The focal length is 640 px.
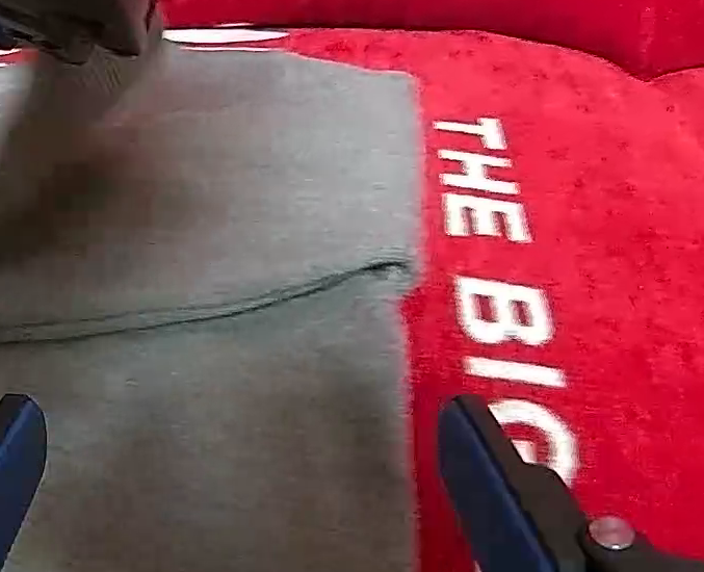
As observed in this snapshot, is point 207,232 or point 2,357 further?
point 207,232

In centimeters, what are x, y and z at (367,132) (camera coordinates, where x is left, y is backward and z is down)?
(-0.8, -28.3, -6.9)

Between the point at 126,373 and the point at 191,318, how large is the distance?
29mm

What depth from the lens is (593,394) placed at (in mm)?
208

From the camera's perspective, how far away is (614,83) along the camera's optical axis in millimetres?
400

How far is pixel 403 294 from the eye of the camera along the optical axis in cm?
21.9

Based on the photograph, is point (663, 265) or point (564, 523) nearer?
point (564, 523)

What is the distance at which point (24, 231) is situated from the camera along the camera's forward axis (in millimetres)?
233

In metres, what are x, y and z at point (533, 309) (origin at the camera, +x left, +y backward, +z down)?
(-0.068, -0.233, 0.009)

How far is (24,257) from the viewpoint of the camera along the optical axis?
0.222 meters

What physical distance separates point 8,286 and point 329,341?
4.70 inches

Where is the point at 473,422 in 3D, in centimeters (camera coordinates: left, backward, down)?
(-2.1, -10.7, 2.3)

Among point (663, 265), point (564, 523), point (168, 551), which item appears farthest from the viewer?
point (663, 265)

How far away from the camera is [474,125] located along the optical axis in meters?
0.327

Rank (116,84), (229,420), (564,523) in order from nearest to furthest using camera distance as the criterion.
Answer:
(564,523)
(229,420)
(116,84)

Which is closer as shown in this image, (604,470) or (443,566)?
(443,566)

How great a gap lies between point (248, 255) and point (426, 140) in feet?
0.430

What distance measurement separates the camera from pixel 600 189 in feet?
0.968

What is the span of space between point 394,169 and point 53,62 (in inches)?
9.57

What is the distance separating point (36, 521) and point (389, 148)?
201 millimetres

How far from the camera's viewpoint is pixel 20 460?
94 mm

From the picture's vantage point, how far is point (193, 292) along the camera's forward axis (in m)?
0.212

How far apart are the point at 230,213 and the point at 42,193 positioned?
3.42 inches
